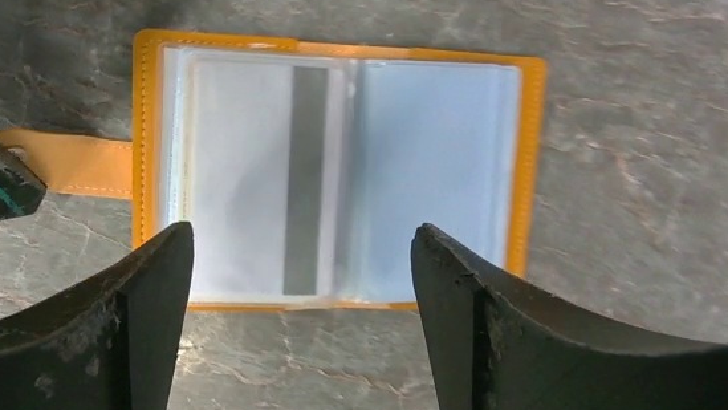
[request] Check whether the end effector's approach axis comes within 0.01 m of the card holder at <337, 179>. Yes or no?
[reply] No.
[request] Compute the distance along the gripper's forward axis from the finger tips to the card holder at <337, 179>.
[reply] The card holder at <337, 179> is 4.3 cm ahead.
